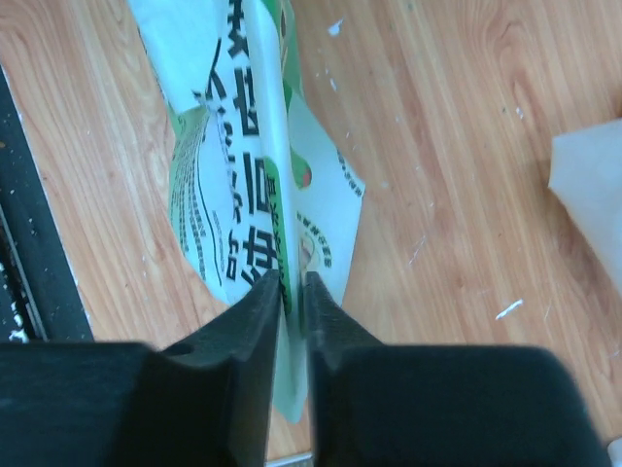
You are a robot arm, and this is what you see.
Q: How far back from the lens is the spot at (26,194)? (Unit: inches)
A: Depth: 10.4 inches.
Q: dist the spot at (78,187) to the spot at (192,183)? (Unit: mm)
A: Roughly 126 millimeters in a straight line.
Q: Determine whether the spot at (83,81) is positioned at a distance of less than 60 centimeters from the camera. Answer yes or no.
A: yes
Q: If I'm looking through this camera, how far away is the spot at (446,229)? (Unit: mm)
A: Close to 289 millimeters.
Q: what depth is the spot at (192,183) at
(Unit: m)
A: The depth is 0.174 meters.
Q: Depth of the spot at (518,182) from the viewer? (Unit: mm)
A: Roughly 299 millimeters.
